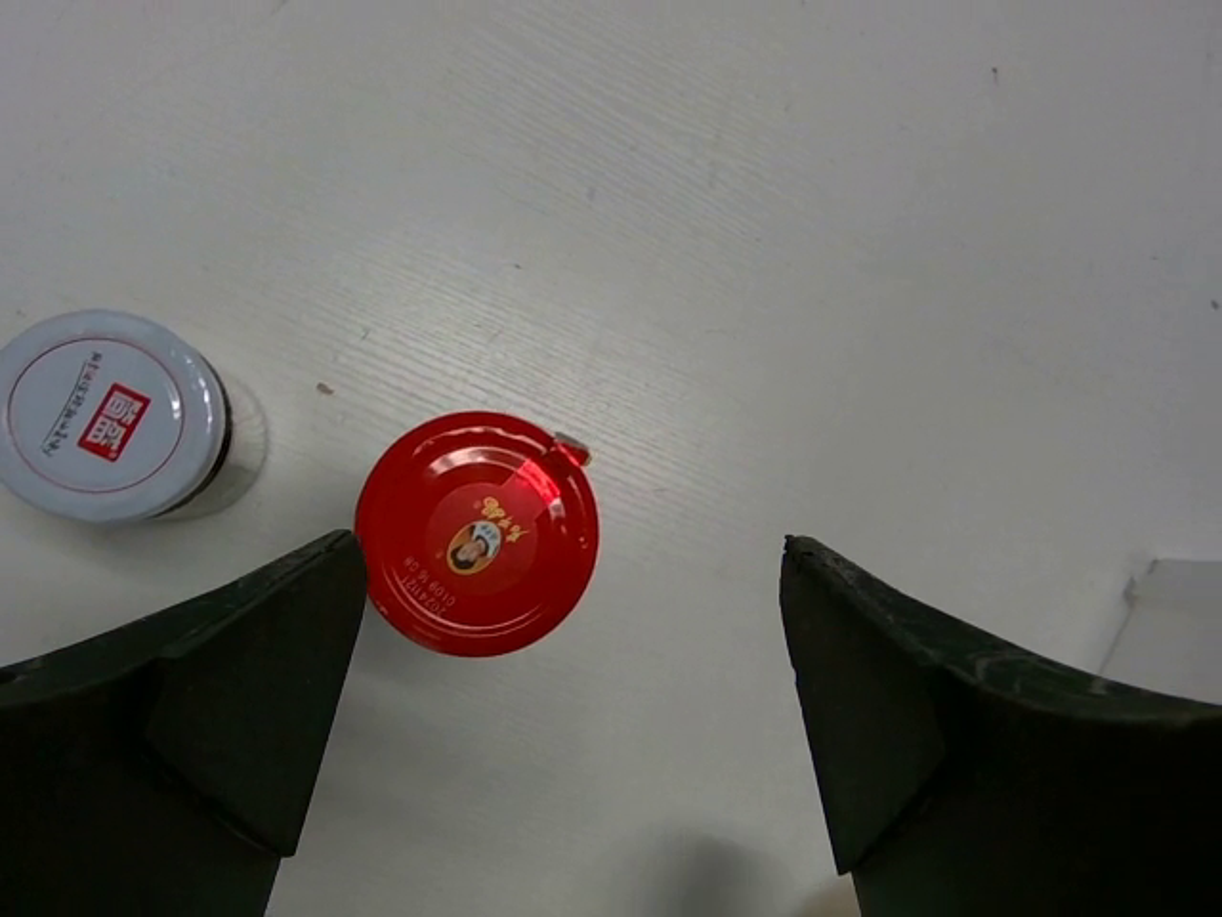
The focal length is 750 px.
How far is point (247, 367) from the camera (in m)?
0.307
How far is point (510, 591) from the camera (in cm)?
19.9
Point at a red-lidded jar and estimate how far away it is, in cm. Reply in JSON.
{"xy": [478, 516], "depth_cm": 19.7}
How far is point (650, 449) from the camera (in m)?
0.354
